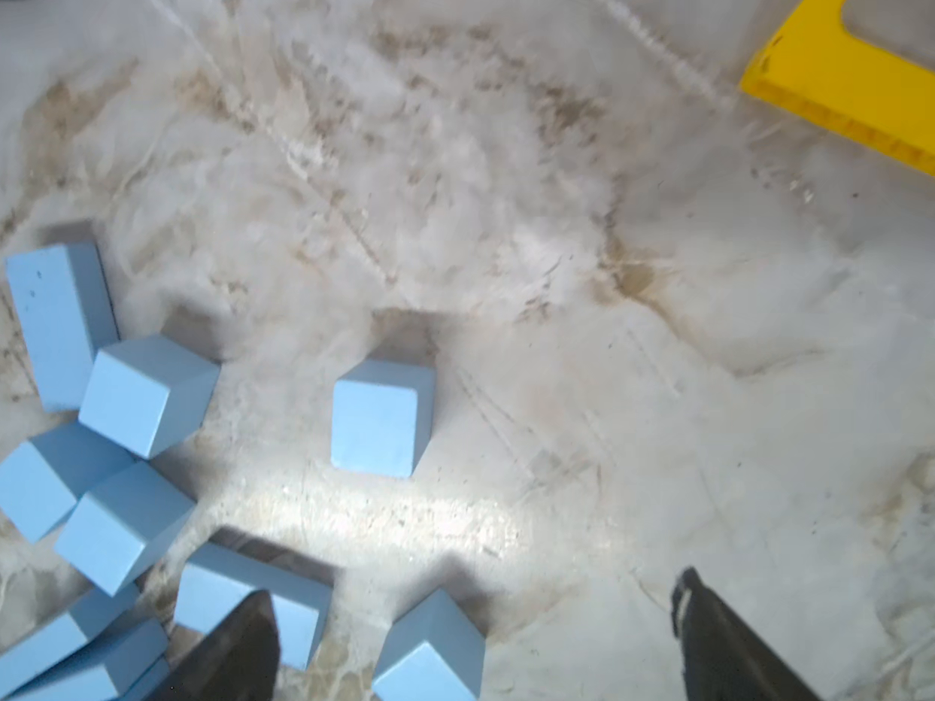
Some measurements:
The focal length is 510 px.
If I add a logo on one half, which half makes it overlap the blue block at (58, 282), right or left?

left

Suppose the gripper grabbed at its current spot and missed the blue block at (58, 282); from the camera's view, was the blue block at (58, 282) to the left or right of the miss?

left

